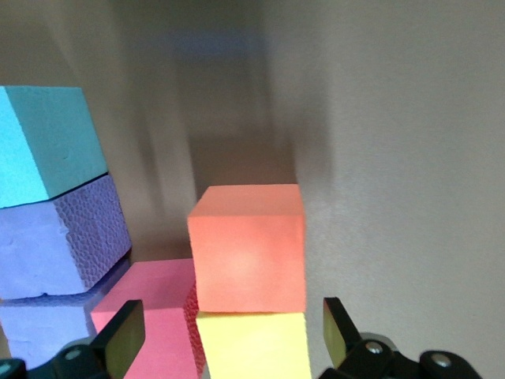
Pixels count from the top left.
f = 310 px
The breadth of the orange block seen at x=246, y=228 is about 5.8 centimeters.
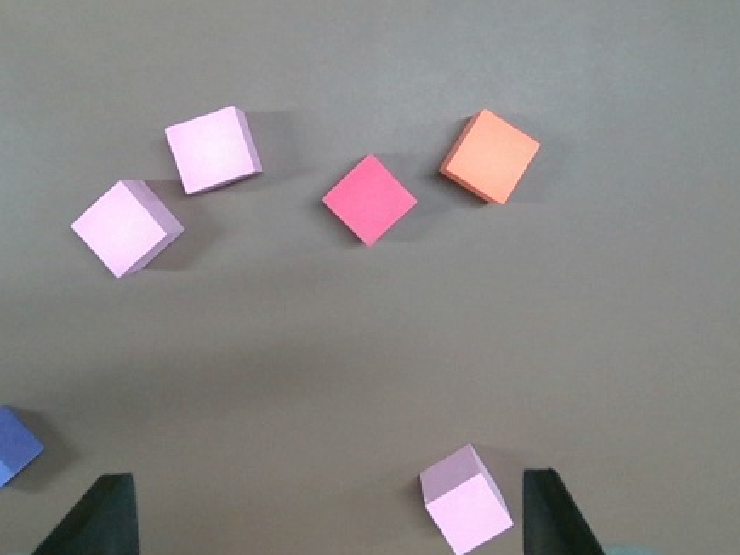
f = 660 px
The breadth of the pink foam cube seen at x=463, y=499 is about 6.5 centimeters.
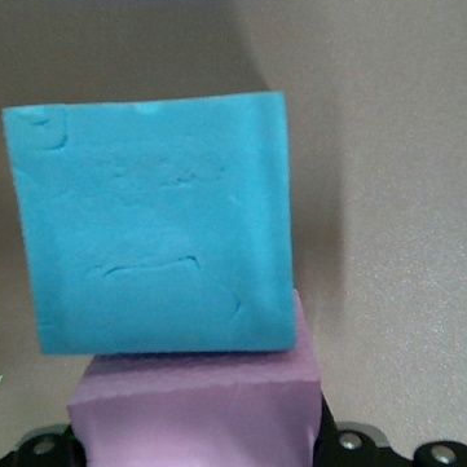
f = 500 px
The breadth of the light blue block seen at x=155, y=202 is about 6.0 centimeters.
